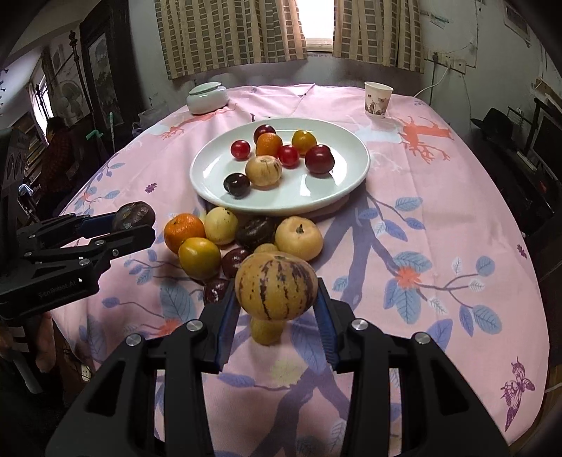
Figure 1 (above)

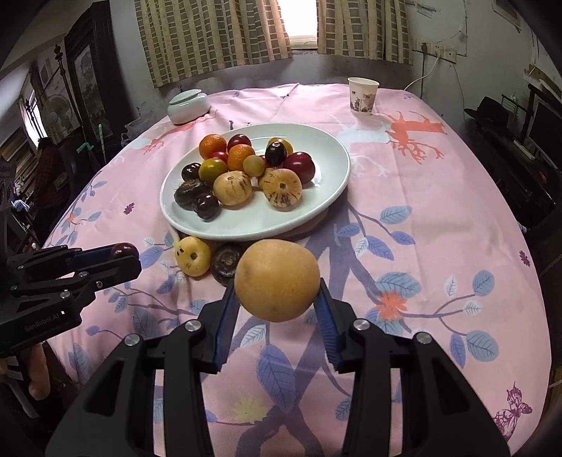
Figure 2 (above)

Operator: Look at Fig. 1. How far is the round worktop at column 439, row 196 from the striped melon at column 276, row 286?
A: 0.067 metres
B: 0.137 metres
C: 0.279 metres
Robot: C
